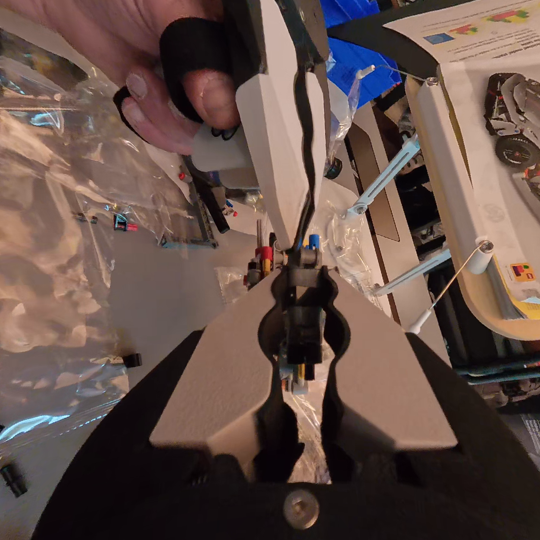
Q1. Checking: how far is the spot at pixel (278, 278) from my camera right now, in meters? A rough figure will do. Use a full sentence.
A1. Measured from the camera, the spot at pixel (278, 278) is 0.12 m away.

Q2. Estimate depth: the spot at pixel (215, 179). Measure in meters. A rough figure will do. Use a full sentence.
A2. Seen from the camera, the spot at pixel (215, 179) lies at a depth of 0.30 m.

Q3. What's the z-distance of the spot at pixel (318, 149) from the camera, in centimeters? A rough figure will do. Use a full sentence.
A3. The spot at pixel (318, 149) appears at a camera distance of 16 cm.

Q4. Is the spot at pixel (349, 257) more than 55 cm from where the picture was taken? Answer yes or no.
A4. no

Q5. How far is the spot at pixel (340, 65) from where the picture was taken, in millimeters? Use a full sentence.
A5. The spot at pixel (340, 65) is at a depth of 533 mm.

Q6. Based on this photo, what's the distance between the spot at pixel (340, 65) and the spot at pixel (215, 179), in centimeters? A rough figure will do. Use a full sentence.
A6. A string stretched from the spot at pixel (340, 65) to the spot at pixel (215, 179) would measure 39 cm.

